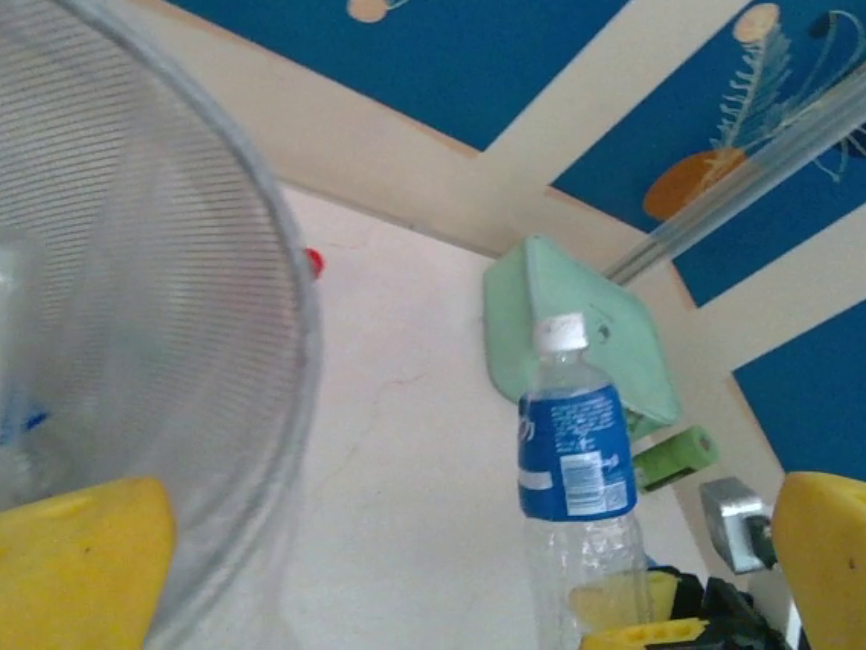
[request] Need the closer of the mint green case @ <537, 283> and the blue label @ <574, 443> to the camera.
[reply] The blue label.
